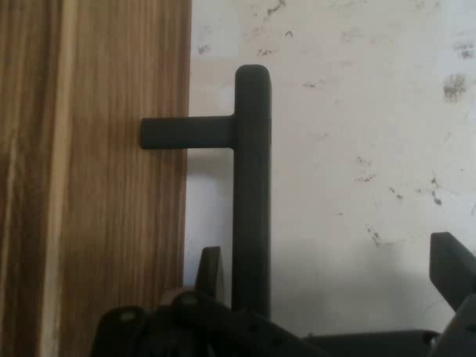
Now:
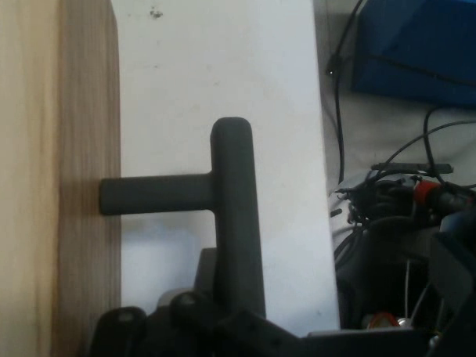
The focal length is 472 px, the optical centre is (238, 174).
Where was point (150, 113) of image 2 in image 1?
out of view
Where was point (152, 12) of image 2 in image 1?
out of view
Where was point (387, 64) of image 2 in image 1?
out of view
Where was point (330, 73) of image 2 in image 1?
out of view
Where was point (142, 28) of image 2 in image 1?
out of view
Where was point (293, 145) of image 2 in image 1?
out of view
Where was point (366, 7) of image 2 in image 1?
out of view
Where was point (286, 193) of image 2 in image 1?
out of view
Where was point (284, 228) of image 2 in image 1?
out of view
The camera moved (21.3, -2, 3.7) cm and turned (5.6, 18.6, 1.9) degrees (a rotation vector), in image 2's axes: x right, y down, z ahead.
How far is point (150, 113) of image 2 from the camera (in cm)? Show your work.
In image 1: out of view, so can't triangulate
Estimated depth ≈ 24.7 cm
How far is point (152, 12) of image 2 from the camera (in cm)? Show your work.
In image 1: out of view, so can't triangulate
Estimated depth ≈ 25.8 cm
